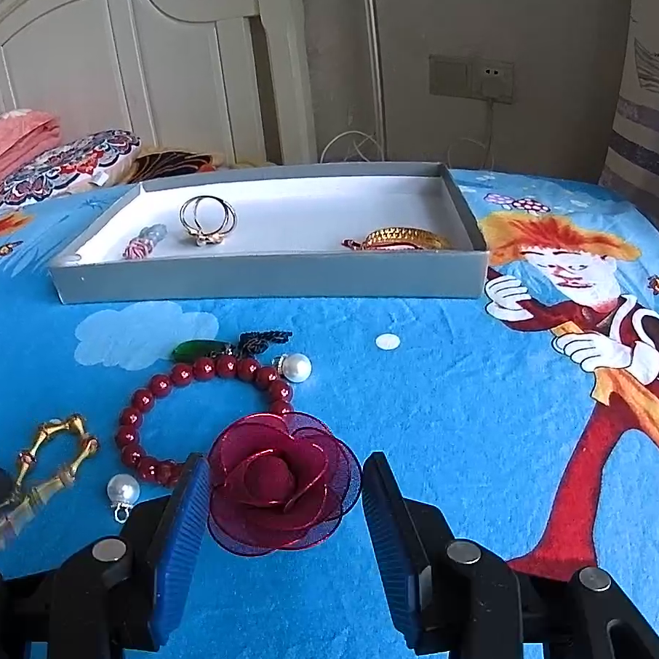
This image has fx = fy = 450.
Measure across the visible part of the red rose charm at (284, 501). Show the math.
Real size ≈ 3.7 cm
Edge pixels: (283, 414), (285, 549)
Apparent size = √((285 - 283)² + (549 - 414)²) = 135 px
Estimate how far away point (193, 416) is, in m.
0.205
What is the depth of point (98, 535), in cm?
16.0
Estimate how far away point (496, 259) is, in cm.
28.1
